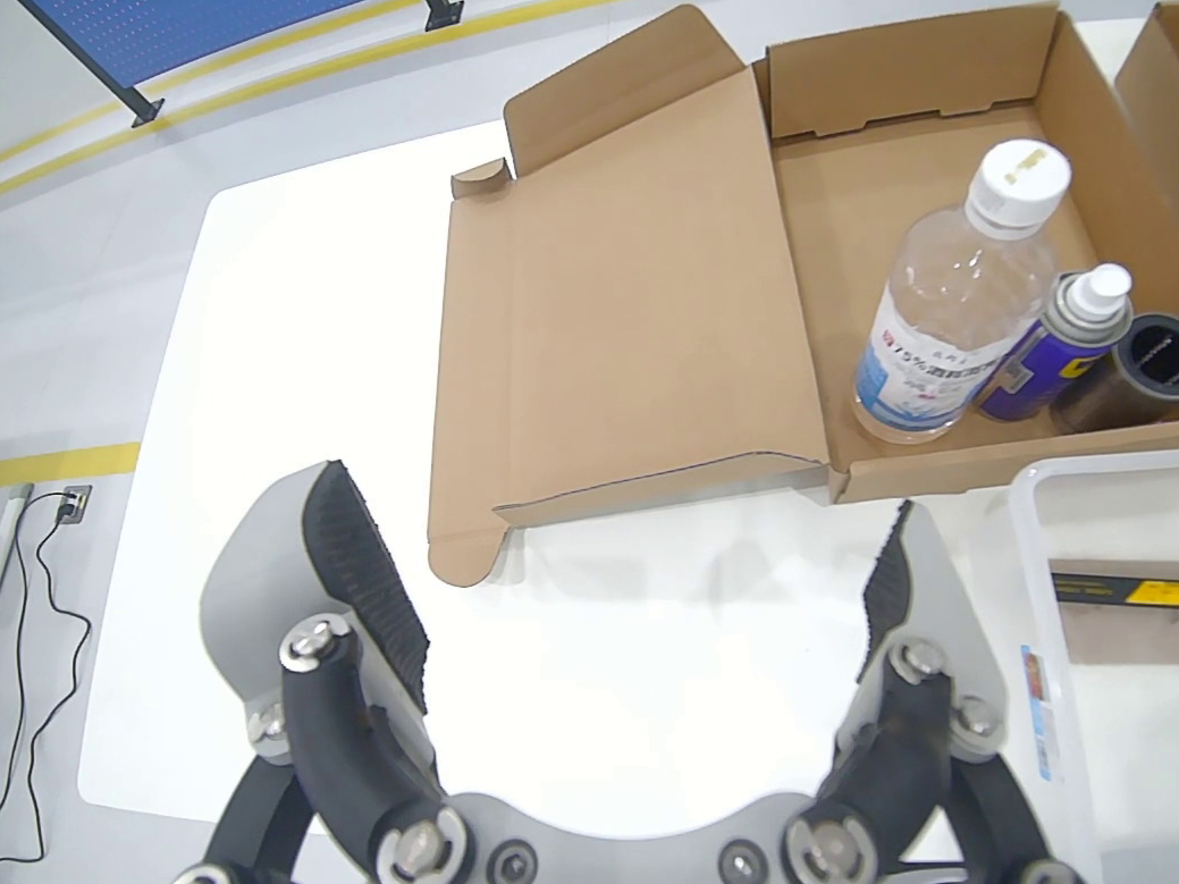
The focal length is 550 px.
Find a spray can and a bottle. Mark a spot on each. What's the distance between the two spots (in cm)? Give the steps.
Spray can: at (1086, 316), depth ~ 24.5 cm
Bottle: at (975, 269), depth ~ 21.2 cm
Difference across the image ~ 7.5 cm
Depth difference = 24.5 - 21.2 = 3.3 cm
Total distance = sqrt(difference across the image**2 + depth difference**2) = sqrt(7.5**2 + 3.3**2) = 8.2 cm
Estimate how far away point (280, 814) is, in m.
0.077
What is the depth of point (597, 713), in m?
0.336
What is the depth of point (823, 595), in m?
0.331
